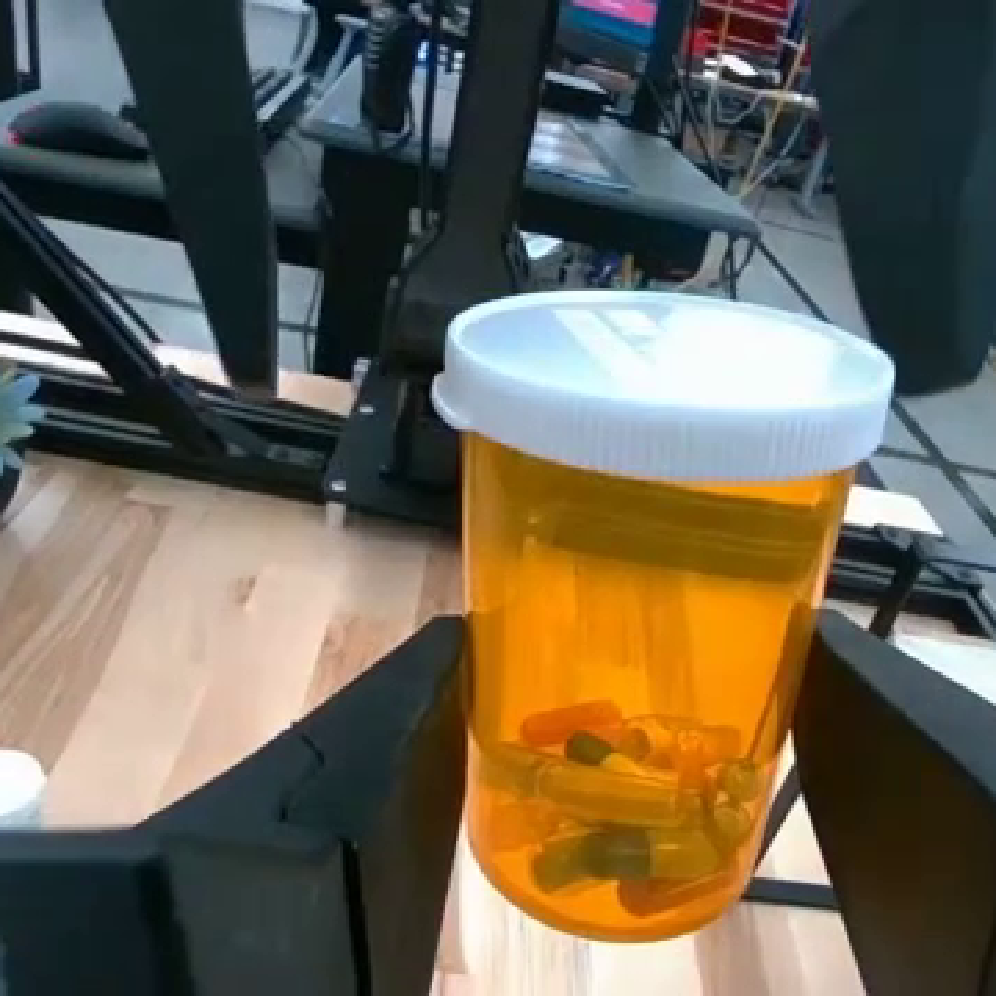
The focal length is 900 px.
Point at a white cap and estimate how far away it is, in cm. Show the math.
Location: (668, 383)
Edge pixels: (445, 366), (886, 407)
Span in the image = sqrt((886 - 445)^2 + (407 - 366)^2) = 443 px
True span ≈ 4.2 cm
Depth = focal length * true span / span in the image = 900 * 4.2 / 443 = 8.5 cm
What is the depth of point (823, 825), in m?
0.088
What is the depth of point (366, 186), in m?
0.825
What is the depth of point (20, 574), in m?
0.445
